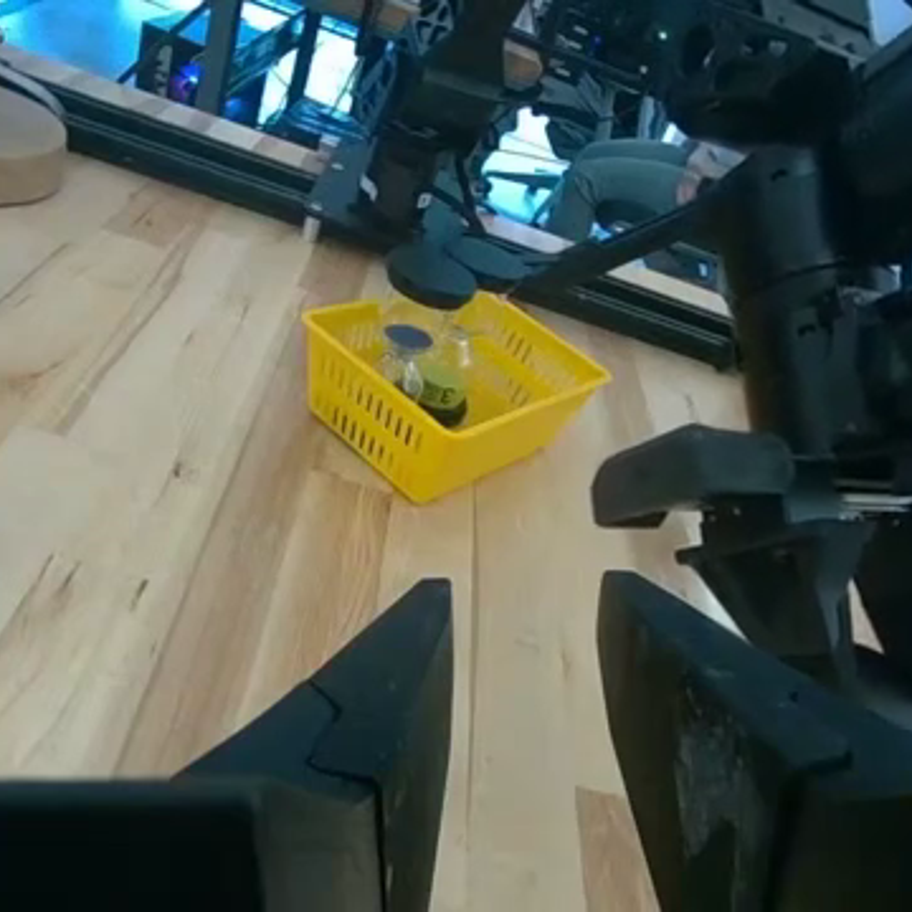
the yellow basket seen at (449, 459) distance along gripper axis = 274 millimetres
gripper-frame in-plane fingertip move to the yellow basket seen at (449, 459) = left by 15 millimetres and down by 77 millimetres
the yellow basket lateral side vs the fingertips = left
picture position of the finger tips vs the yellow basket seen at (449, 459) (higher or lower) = lower
